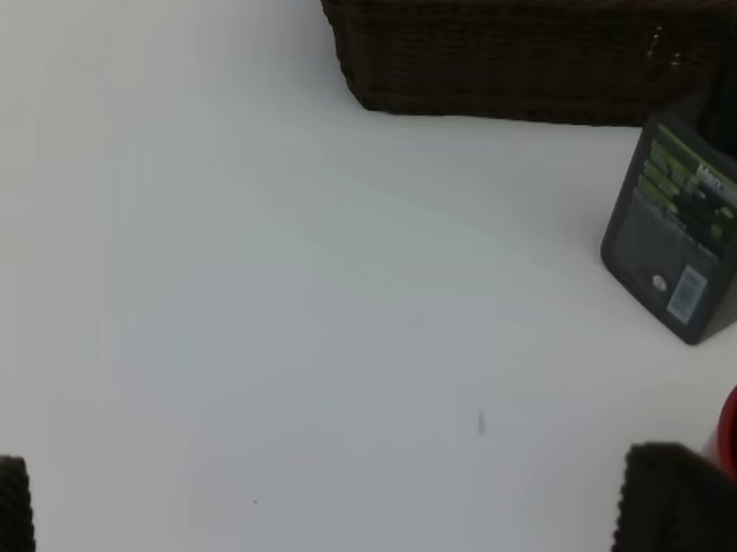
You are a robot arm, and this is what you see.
Relative to the gripper, the bottle at <710, 204> is on the right.
Counting only the direction the gripper points, the bottle at <710, 204> is ahead of the jaw tips by 10.0 inches.
